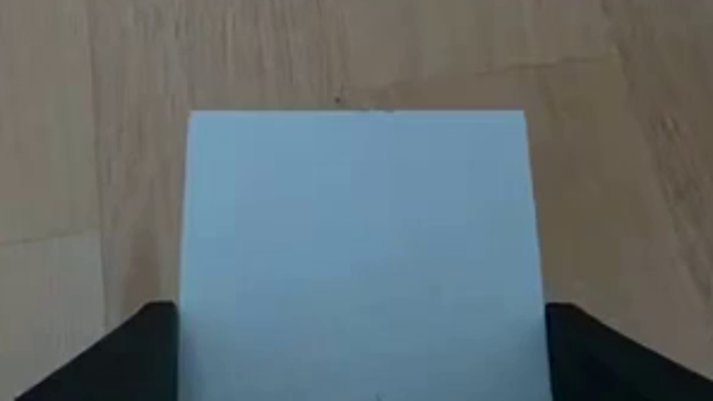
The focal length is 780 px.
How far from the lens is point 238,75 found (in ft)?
0.380

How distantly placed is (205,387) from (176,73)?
0.048m

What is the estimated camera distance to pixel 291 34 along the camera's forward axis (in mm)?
118

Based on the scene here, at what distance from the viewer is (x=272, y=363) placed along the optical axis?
97 millimetres

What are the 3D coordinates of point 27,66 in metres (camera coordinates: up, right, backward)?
(0.021, -0.052, -0.118)

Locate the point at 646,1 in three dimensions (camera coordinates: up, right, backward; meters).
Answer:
(0.029, 0.042, -0.119)

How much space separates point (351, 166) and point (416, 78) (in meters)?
0.018

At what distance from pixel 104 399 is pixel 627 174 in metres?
0.074

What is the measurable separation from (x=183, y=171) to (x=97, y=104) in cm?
1.9

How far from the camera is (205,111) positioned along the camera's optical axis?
109 mm

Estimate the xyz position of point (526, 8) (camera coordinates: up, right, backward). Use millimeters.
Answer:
(29, 25, -119)

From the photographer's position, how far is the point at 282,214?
104 millimetres

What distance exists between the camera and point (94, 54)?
0.118 metres

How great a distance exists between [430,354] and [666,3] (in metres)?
0.064

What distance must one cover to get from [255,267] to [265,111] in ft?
0.075

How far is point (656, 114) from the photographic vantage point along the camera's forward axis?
0.112 metres

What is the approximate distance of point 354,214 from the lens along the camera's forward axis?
0.104 meters

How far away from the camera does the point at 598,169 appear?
0.359 ft
